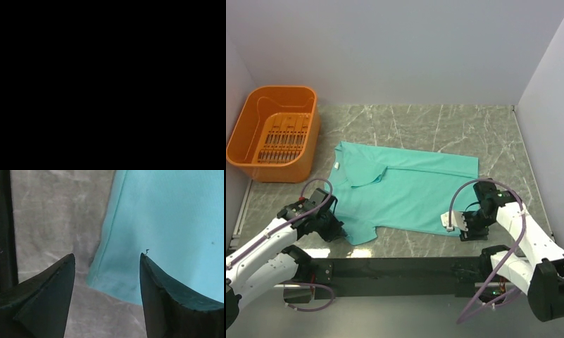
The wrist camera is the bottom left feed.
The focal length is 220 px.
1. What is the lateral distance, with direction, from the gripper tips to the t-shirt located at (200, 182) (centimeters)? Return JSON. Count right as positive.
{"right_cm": 6.4}
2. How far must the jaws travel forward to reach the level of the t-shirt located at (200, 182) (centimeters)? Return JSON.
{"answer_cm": 4.1}
